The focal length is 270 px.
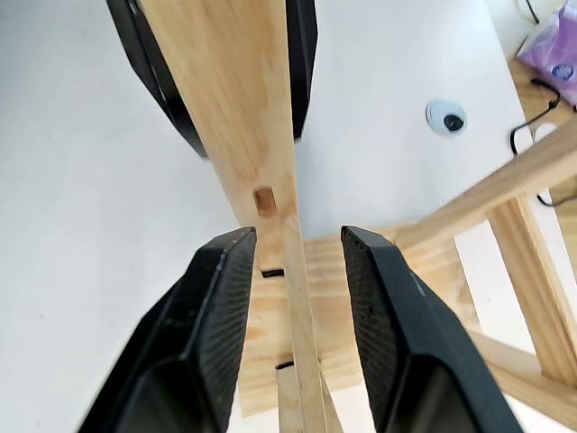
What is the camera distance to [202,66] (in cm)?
6.8

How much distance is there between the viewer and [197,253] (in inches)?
2.81

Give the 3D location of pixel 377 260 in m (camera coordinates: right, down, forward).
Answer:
(0.020, 0.009, 0.068)

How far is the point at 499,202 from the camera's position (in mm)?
160

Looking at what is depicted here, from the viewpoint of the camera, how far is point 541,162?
0.132 metres

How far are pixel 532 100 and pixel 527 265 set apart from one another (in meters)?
0.358

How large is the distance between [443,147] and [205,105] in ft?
1.077

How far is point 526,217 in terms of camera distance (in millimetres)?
152

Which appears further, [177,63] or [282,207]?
[282,207]

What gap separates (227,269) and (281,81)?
0.052m

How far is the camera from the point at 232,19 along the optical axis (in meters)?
0.061

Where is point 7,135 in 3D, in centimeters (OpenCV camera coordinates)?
(-28.0, -8.5, 26.1)

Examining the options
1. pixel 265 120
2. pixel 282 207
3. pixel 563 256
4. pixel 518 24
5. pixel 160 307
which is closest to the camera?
pixel 160 307

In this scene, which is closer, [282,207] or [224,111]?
[224,111]

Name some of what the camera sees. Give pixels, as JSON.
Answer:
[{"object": "thin wooden bar", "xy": [303, 315]}]

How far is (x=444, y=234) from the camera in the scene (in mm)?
206

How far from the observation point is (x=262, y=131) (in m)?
0.086
